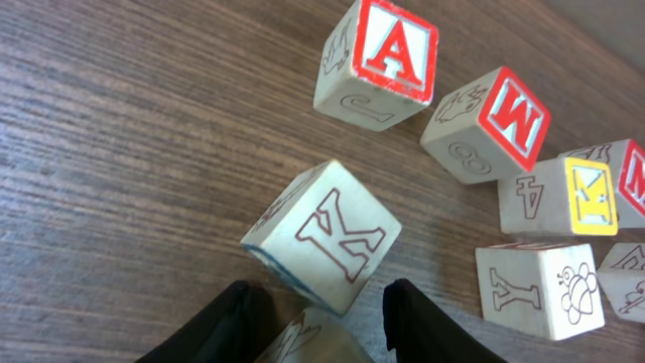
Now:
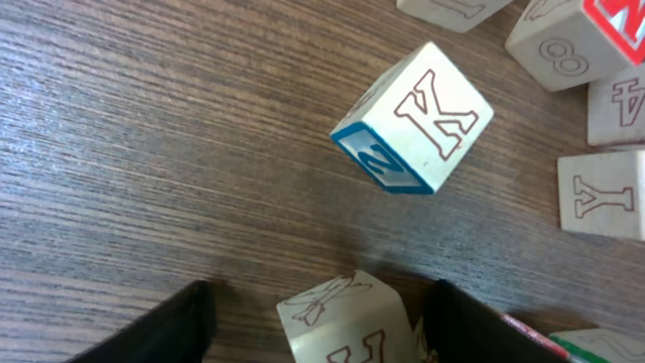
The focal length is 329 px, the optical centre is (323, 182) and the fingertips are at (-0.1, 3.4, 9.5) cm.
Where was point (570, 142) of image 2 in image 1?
[486, 231]
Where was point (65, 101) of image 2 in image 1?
out of view
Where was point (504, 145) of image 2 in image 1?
[424, 239]
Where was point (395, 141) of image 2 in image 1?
[297, 268]
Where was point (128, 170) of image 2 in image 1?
out of view
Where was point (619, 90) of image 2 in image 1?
[521, 184]
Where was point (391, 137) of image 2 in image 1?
[292, 264]
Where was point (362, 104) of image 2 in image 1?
[266, 220]
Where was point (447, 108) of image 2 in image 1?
[353, 227]
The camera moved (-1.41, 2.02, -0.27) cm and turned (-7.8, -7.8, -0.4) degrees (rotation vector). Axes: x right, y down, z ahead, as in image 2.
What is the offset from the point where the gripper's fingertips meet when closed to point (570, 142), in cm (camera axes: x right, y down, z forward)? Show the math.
In image 1: (486, 231)
Lens distortion: small
Without the rotation = (486, 231) rotated by (7.8, 7.8, 0.4) degrees = (544, 189)
Parallax in y = 189 - 142 = 47 px
Pixels from centre = 189 - 182 = 7 px
Depth = (focal length · move down - pixels from centre · move ahead) / parallax = (329 · 2.02 - 7 · (-0.27)) / 47 = (664.58 - (-1.89)) / 47 = 666.47 / 47 = 14.2 cm
Right of the camera ≈ 10.9 cm
Down from the camera ≈ -1.7 cm
From the fingertips = (right, down, depth) - fingertips = (10.9, -1.7, 14.2) - (-0.1, 3.4, 9.5) = (11.0, -5.1, 4.7) cm
If I closed now, would that point be between the fingertips? no
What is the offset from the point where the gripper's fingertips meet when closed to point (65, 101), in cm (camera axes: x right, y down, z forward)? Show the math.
In image 1: out of view, so can't triangulate
Depth ≈ 9.3 cm
Right of the camera = (x - centre x) · depth / focal length = (65 - 323) · 9.3 / 329 = -7.3 cm
Down from the camera = (y - centre y) · depth / focal length = (101 - 182) · 9.3 / 329 = -2.3 cm
From the fingertips = (right, down, depth) - fingertips = (-7.3, -2.3, 9.3) - (-0.1, 3.4, 9.5) = (-7.2, -5.7, -0.2) cm
If I closed now, would that point be between the fingertips? no
